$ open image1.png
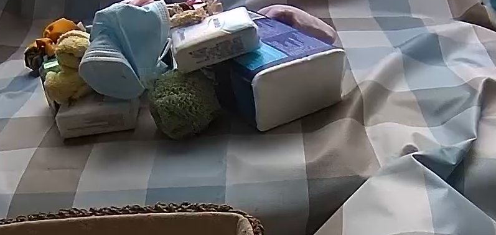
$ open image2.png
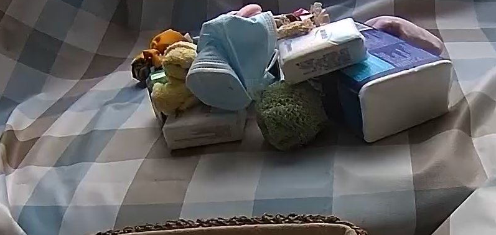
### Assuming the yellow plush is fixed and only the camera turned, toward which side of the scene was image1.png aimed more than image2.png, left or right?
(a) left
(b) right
(b) right

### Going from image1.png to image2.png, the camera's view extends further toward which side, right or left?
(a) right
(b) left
(b) left

